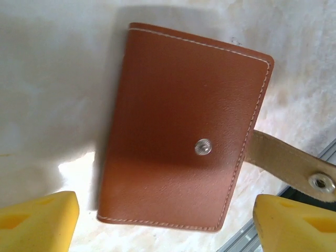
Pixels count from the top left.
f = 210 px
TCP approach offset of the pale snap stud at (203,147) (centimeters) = 2.4
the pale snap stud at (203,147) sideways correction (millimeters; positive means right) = 20
